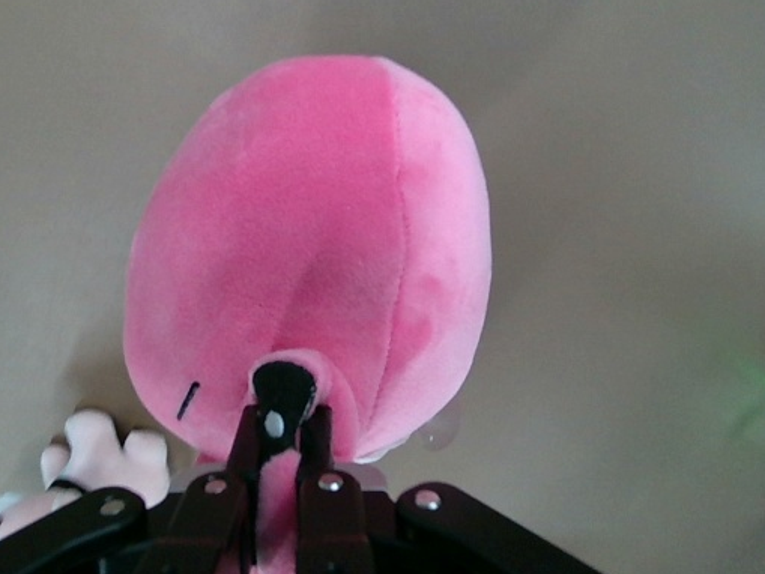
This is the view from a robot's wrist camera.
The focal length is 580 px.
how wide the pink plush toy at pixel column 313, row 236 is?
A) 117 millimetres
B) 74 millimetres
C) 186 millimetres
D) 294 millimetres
A
